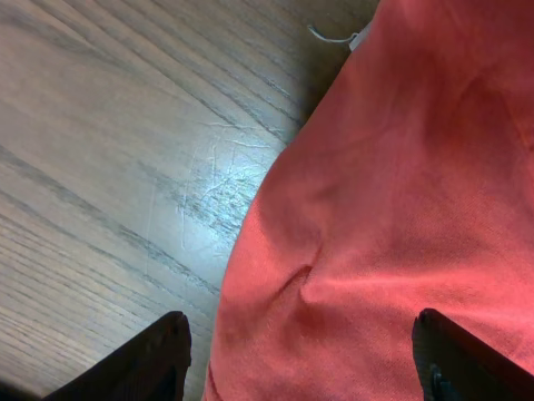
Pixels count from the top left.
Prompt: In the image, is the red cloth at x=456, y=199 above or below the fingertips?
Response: above

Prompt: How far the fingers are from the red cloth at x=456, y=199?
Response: 3.6 in

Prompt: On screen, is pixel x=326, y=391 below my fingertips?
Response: yes

